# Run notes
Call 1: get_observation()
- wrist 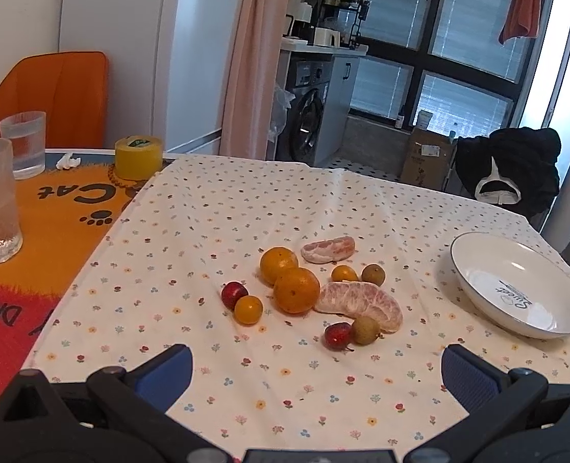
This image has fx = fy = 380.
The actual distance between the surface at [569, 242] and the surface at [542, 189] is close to 26.2 centimeters.
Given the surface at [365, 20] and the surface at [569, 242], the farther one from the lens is the surface at [365, 20].
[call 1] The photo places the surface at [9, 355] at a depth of 25.2 centimeters.
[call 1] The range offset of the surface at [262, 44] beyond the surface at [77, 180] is 71.9 centimeters.
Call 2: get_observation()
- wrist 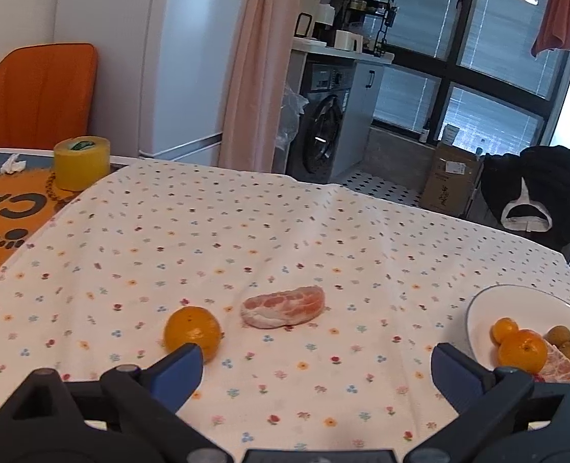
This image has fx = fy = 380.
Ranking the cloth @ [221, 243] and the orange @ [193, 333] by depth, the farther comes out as the cloth.
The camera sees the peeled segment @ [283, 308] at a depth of 28.2 centimeters.
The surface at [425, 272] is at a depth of 39.5 centimeters.
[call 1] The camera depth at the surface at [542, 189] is 115.7 centimeters.
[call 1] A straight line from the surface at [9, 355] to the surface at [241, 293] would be 22.5 centimeters long.
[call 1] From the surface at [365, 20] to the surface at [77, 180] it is 281.4 centimeters.
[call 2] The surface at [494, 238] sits 51.8 centimeters from the camera.
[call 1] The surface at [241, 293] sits 34.2 centimeters from the camera.
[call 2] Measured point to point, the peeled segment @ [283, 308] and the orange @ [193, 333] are 7.6 centimeters apart.
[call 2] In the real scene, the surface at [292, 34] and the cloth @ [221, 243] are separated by 106.3 centimeters, point to point.
